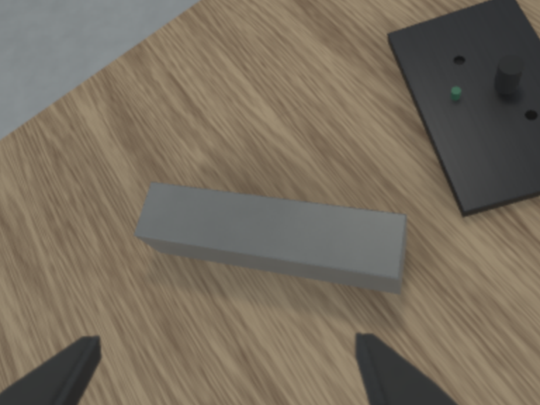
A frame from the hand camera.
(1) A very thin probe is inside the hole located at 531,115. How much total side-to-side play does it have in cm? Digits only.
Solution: 0.7
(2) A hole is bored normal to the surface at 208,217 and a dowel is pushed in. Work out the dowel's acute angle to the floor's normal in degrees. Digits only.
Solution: 0
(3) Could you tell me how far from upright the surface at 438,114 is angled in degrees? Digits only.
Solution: 90
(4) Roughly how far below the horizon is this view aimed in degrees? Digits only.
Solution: 65
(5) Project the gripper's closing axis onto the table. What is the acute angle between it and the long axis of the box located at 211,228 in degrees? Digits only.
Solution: 14
